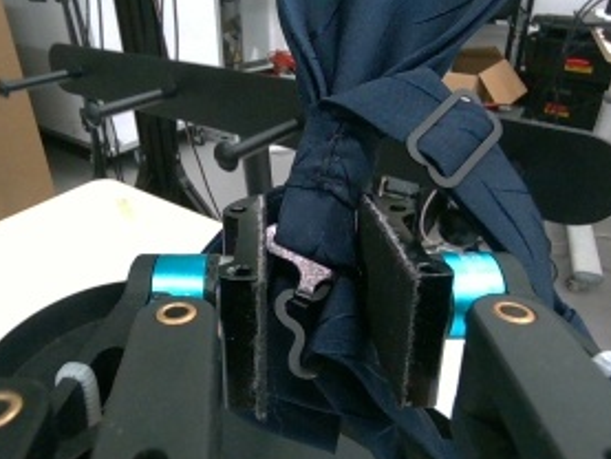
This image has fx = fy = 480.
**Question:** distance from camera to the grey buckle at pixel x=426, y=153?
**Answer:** Approx. 9.0 cm

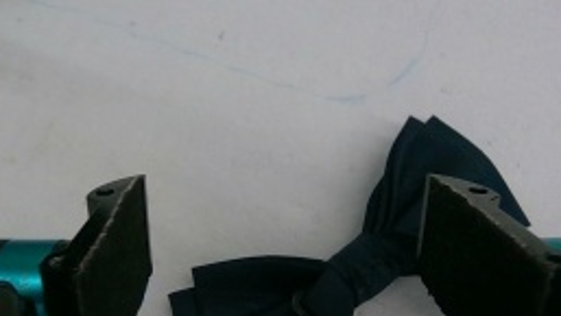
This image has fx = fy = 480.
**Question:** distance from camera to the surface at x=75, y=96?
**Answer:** Approx. 18.0 cm

